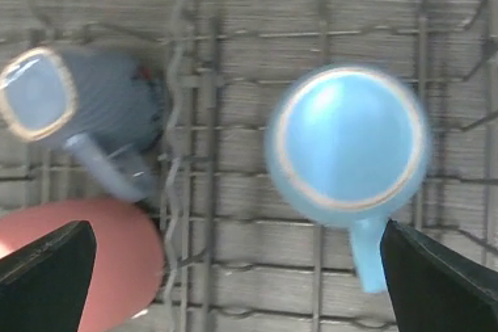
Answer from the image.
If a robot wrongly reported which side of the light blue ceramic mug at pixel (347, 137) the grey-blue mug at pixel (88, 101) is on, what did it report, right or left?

Right

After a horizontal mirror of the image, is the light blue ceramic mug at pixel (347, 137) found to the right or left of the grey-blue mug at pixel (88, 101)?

Left

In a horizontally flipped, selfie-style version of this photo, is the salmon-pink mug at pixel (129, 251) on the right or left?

Right

